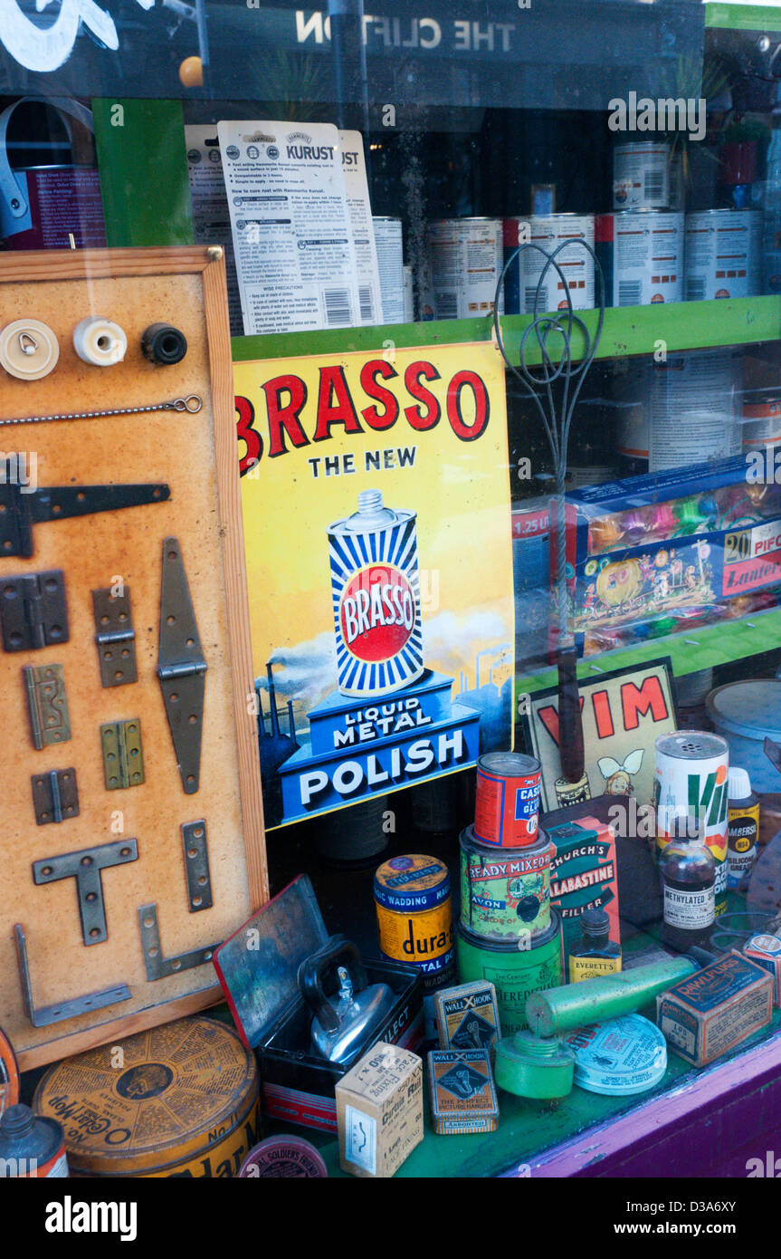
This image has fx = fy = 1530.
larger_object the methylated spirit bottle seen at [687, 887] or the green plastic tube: the green plastic tube
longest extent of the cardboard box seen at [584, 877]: 0.15 meters
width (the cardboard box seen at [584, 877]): 0.06 meters
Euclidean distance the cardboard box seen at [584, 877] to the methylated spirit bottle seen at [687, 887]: 0.11 meters
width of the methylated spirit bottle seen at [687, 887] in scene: 0.05 meters
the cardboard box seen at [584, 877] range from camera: 1.43 meters
